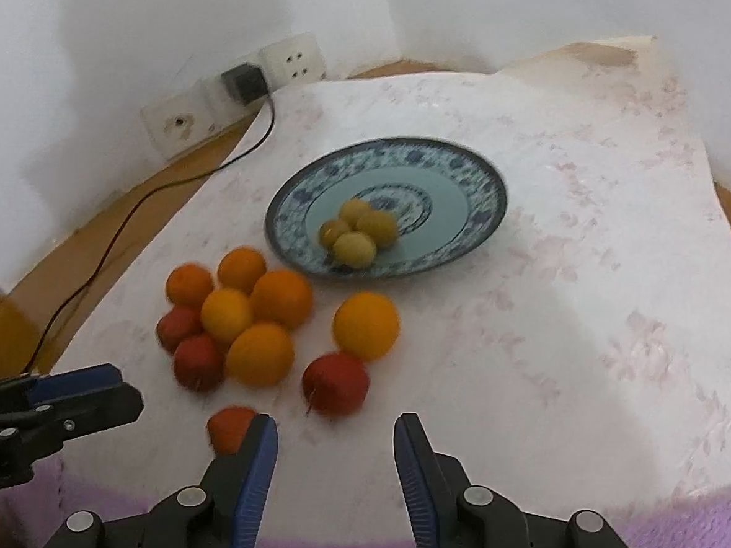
Prompt: Does the brownish round fruit at column 228, row 426 come before or after the image centre in a right-to-left scan?
Response: after

Prompt: Would nudging the camera leftward bring the brownish round fruit at column 228, row 426 closer to the middle of the view?
Response: yes

